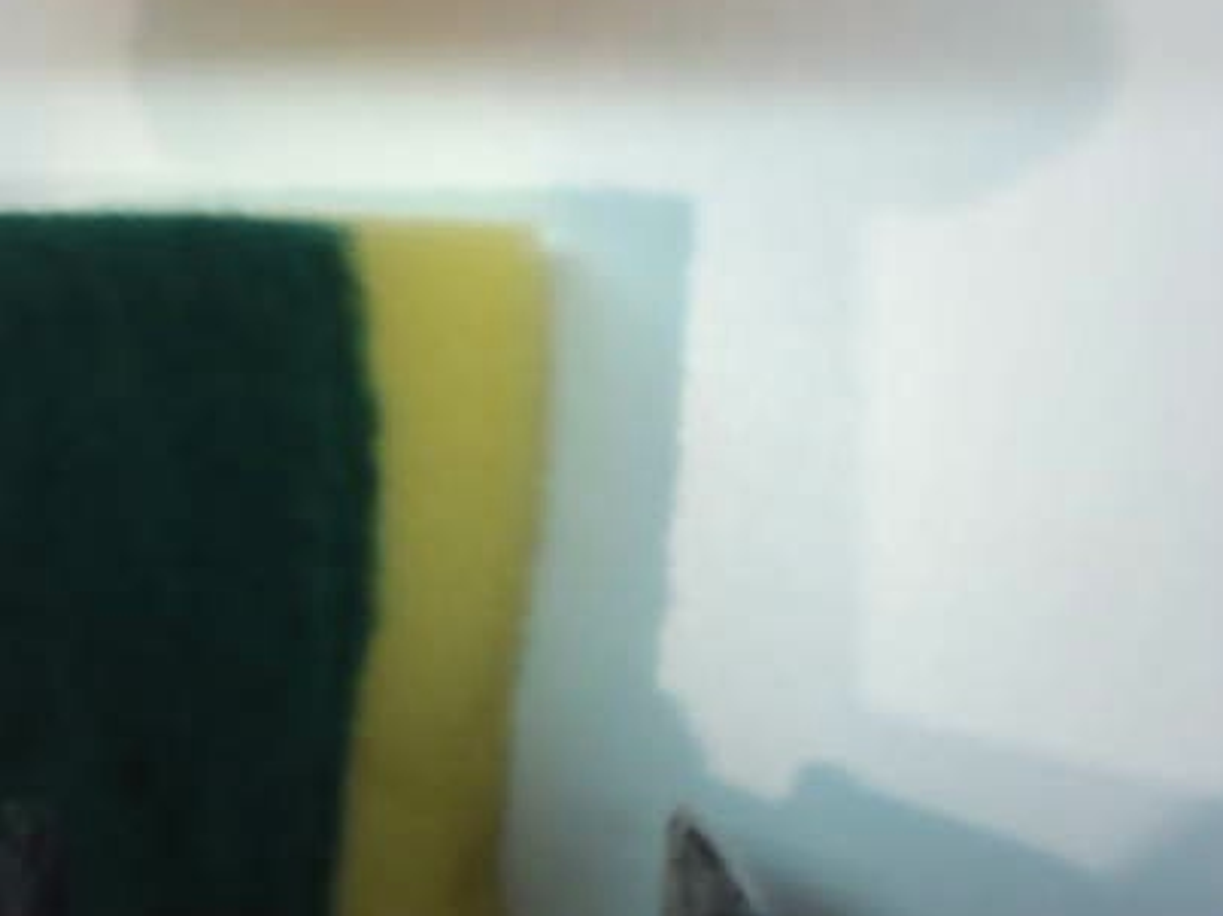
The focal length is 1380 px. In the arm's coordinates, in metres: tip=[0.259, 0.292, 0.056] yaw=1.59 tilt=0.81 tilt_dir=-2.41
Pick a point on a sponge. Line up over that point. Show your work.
Sponge: pixel (168, 495)
Going straight down, the gripper lands at: (591, 735)
Error right in the image ≈ -0.022 m
Error up in the image ≈ 0.020 m
Image right, in the arm's axes = (cos(yaw), sin(yaw)) = (cos(1.59), sin(1.59)) = (-0.019, 1.000)
Image up, in the arm's axes = (-sin(yaw), cos(yaw)) = (-1.000, -0.019)
Move = error right × image right + error up × image up = -0.022 × (-0.019, 1.000) + 0.020 × (-1.000, -0.019) = (-0.020, -0.022) m
Goal = tip + move = (0.259, 0.292) + (-0.020, -0.022) = (0.239, 0.270) m
Distance to move = √((-0.020)² + (-0.022)²) = 0.030 m
Already lined up (within 0.02 m)? 0.030 ≥ 0.02, so no
